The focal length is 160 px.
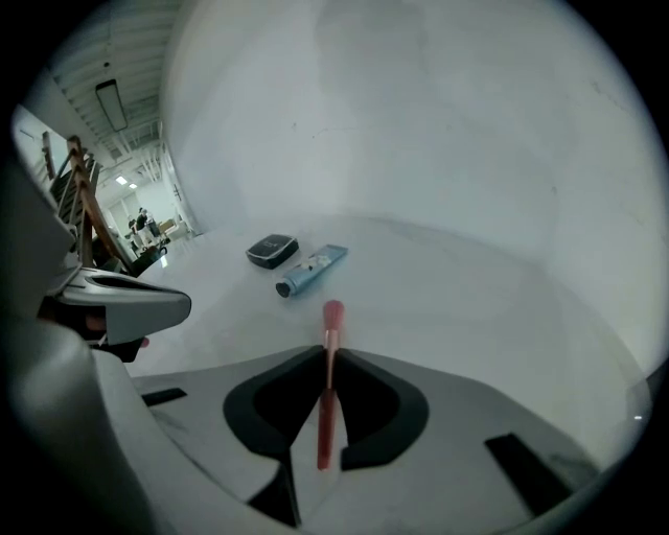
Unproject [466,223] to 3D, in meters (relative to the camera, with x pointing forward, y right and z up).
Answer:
(0.208, 0.217, 0.072)

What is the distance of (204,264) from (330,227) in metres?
0.26

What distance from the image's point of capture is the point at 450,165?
0.18 meters

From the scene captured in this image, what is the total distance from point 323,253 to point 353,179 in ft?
0.61

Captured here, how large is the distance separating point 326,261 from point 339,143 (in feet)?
0.81

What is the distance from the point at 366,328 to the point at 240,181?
65.8cm

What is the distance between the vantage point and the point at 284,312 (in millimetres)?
155

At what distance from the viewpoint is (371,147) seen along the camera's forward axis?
0.772 feet

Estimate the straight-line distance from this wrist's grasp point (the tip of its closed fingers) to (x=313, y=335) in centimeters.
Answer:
2.9

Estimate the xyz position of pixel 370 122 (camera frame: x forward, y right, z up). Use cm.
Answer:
(21.0, 6.2, 24.8)

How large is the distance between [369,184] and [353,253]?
15.5 cm

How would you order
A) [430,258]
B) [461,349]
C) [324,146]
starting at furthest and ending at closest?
[324,146], [430,258], [461,349]

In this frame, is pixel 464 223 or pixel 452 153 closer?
pixel 452 153

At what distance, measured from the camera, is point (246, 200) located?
1.789ft

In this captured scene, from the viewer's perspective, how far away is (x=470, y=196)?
18.6 centimetres

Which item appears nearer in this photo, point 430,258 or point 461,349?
point 461,349

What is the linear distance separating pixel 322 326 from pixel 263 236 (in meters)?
0.25

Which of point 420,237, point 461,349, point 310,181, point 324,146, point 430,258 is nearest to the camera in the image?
point 461,349

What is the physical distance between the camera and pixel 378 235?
0.25m

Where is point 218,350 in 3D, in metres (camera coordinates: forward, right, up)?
(0.123, -0.113, -0.082)

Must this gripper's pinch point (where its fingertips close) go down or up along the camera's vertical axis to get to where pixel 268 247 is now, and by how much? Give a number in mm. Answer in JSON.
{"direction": "up", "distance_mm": 83}

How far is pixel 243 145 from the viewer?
15.84 inches

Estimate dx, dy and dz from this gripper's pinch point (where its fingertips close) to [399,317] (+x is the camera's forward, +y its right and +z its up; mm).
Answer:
(29, 67, 7)

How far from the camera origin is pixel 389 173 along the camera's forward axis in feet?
0.81

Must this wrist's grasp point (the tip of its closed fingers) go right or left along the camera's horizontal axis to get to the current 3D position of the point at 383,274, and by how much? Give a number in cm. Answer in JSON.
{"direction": "right", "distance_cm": 6.4}

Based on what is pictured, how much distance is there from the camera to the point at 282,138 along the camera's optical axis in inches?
12.49

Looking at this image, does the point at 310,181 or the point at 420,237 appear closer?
the point at 420,237
